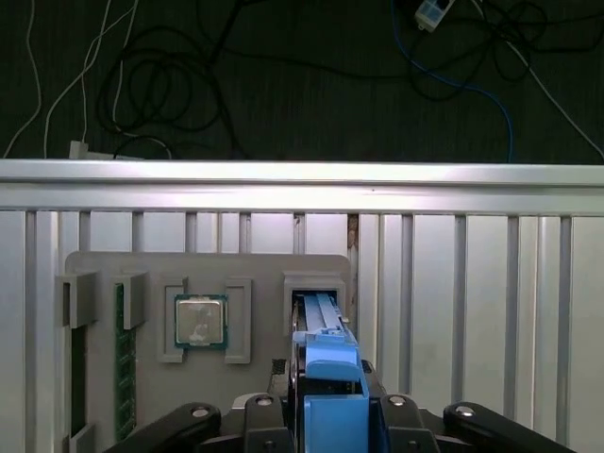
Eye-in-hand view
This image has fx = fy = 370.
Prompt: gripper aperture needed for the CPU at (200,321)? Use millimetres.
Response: 37 mm

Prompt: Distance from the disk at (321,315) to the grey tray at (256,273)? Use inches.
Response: 3.8 in

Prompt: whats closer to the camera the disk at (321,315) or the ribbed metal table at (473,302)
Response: the disk

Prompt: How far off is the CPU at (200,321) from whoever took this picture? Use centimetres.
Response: 25.7 cm

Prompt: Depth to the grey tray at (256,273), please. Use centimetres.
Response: 26.8 cm

